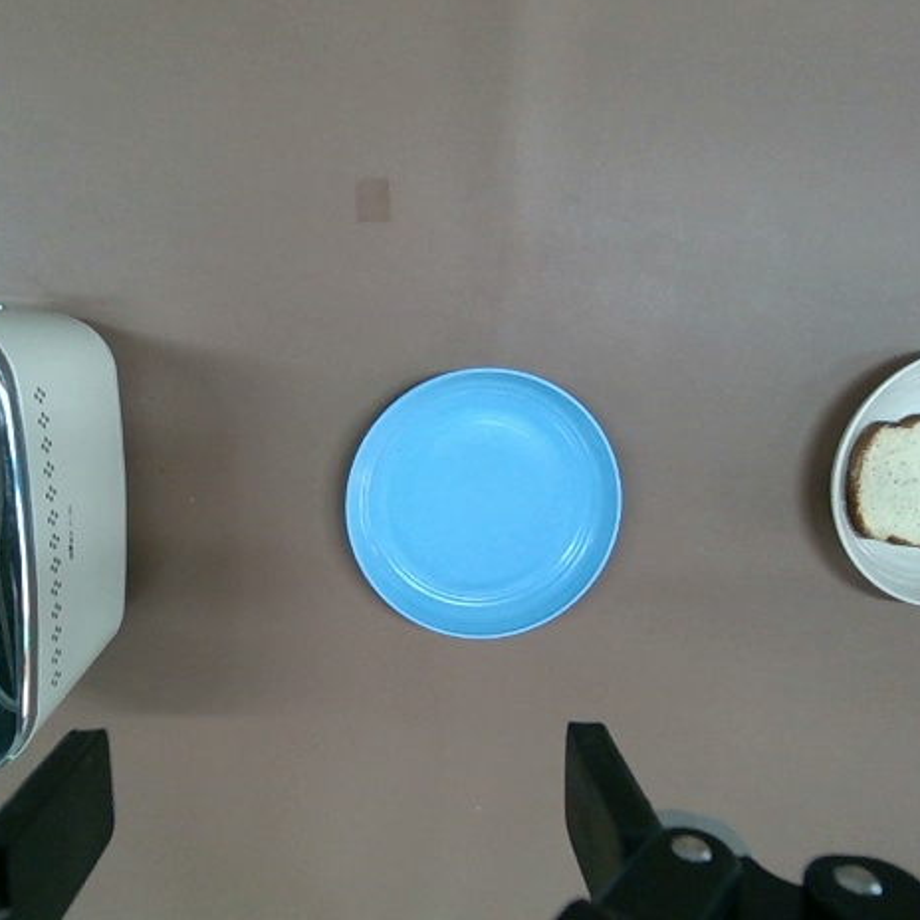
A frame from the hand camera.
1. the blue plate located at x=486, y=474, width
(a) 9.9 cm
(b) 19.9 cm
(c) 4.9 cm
(b) 19.9 cm
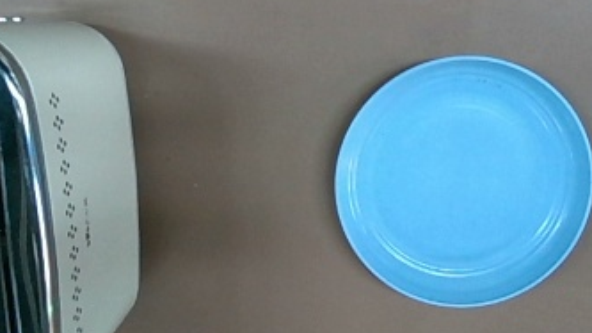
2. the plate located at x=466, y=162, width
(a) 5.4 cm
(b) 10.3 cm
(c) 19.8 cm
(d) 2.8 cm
(c) 19.8 cm
